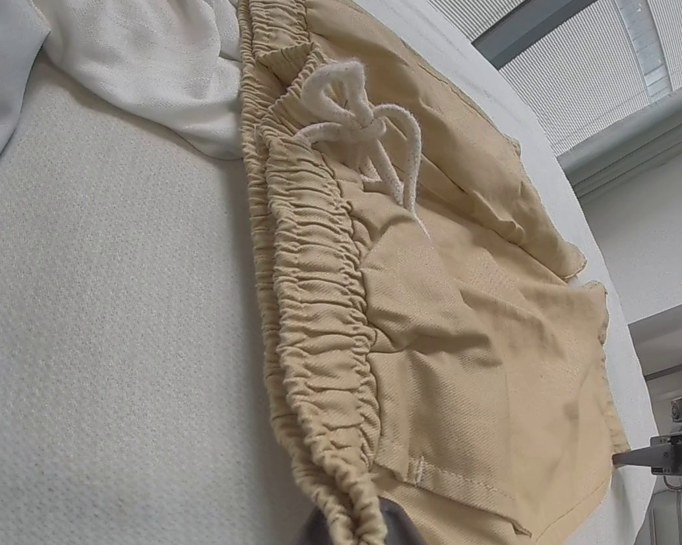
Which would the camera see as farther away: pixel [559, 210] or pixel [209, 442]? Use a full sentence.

Between pixel [559, 210] and pixel [209, 442], the one lying at greater depth is pixel [559, 210].

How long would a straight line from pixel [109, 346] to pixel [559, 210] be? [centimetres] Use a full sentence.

The segment joining pixel [109, 346] and pixel [559, 210] has a length of 70.8 cm.

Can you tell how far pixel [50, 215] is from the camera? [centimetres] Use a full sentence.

Along the camera's viewing axis, pixel [50, 215] is 8.0 cm out.

